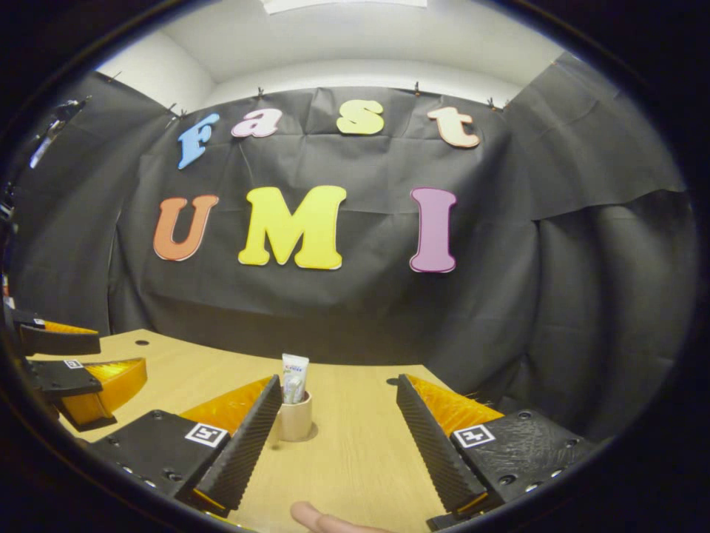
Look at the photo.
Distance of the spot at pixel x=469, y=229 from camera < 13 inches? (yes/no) no
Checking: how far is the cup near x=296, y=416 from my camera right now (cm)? 29.0 centimetres
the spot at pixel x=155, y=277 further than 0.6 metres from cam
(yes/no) yes
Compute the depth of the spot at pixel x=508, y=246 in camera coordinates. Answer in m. 0.697 metres
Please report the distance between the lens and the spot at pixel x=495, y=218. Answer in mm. 713 millimetres
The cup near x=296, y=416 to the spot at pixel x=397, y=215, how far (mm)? 669 millimetres
